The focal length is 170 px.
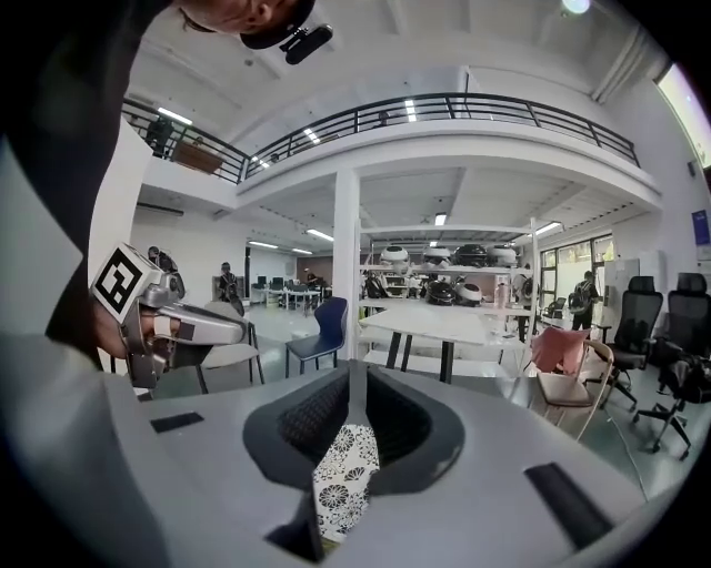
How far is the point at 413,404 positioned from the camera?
0.064 m

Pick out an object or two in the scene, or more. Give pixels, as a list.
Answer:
- cushion (340, 470)

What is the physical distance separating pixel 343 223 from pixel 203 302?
3.522m

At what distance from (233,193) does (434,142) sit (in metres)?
3.444

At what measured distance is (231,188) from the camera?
2538 mm

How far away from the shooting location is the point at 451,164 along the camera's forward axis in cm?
148.3

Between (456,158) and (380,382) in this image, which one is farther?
(456,158)

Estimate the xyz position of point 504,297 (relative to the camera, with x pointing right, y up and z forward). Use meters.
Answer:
(1.516, -0.126, 1.363)

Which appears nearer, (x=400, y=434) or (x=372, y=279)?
(x=400, y=434)

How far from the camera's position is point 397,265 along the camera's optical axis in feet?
5.595

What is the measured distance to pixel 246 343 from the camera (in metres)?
1.246

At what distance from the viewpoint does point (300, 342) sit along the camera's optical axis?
1450 millimetres

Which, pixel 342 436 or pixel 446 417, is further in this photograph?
pixel 342 436

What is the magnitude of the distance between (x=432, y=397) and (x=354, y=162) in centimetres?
224.5

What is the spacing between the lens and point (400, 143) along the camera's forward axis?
4.955 ft

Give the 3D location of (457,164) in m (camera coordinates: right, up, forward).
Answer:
(1.137, 1.349, 1.460)

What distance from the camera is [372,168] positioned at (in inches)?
68.04

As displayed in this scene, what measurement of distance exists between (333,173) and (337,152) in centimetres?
28.7
